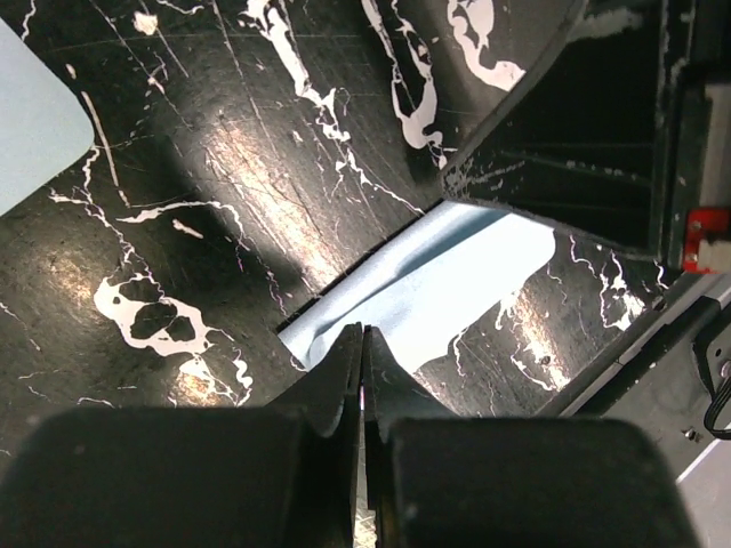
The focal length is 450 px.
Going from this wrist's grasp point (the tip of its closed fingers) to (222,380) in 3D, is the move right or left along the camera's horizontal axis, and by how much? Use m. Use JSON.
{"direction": "left", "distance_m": 0.056}

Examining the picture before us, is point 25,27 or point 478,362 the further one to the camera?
point 478,362

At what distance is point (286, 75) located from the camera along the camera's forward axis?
0.512ft

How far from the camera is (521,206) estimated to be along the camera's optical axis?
146 millimetres

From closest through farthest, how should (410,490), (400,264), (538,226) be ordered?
(410,490)
(400,264)
(538,226)

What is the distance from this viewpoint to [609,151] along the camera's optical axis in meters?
0.114

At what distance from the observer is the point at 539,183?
135 millimetres

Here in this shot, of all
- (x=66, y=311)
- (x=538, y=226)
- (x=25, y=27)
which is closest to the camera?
(x=25, y=27)

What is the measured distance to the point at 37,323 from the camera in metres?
0.146

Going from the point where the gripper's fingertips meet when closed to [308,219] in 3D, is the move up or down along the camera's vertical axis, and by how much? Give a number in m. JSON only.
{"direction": "up", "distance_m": 0.042}

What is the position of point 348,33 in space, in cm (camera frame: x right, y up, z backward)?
(-0.7, 8.9, -16.1)

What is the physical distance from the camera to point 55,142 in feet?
0.442

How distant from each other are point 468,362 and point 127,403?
6.09 inches

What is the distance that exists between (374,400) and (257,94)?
11.8cm

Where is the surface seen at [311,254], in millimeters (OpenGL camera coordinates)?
(-22, 10, -178)

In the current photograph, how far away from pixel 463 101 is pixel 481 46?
0.023 metres

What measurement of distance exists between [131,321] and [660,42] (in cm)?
16.9

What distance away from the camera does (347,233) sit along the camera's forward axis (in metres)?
0.182

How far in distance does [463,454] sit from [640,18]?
0.098 metres

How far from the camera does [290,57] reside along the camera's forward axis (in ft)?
0.508

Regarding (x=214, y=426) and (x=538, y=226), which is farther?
(x=538, y=226)

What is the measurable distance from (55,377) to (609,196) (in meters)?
0.187

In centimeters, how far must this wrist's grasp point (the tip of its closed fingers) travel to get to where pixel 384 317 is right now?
5.0

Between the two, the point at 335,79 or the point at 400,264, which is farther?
the point at 400,264

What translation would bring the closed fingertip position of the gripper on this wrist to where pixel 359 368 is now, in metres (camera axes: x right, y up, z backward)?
(0.000, -0.002, 0.043)

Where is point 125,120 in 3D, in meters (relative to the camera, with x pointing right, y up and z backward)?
(-0.077, 0.050, -0.141)

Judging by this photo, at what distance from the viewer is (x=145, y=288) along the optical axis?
0.157m
